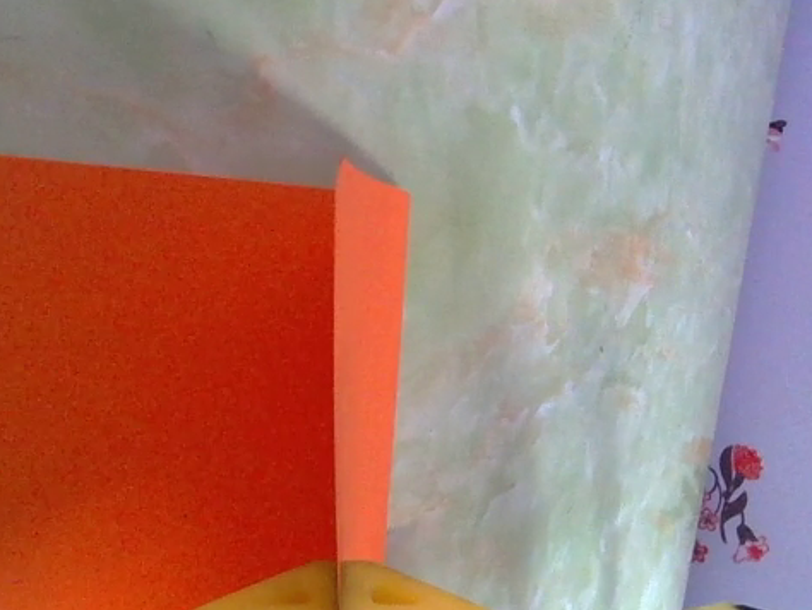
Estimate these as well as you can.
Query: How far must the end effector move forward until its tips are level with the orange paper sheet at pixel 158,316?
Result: Around 1.3in
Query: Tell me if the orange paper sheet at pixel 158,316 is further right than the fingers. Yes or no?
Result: No
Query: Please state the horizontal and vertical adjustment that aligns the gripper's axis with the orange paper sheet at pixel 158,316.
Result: Left 1.2in, up 0.8in
